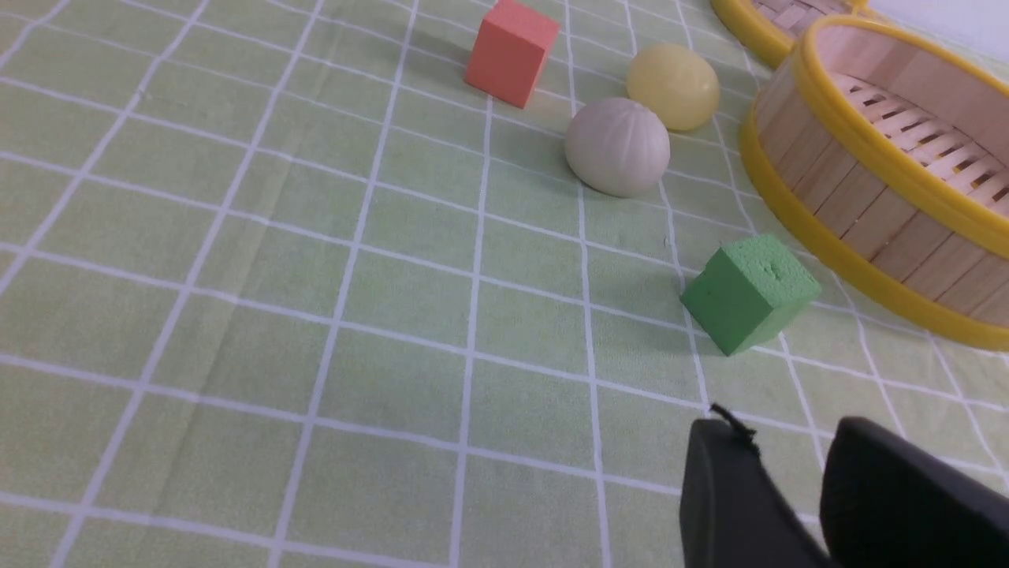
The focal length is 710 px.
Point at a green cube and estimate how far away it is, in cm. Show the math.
Position in the image: (750, 293)
Opposite edges: (705, 331), (791, 252)
Apparent size = √((791 - 705)² + (331 - 252)²) = 117 px
True size ≈ 4.8 cm
Depth = focal length · true size / apparent size = 710 · 4.8 / 117 = 29.1 cm
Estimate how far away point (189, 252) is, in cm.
24.3
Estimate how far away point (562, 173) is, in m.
0.348
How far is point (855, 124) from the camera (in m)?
0.345
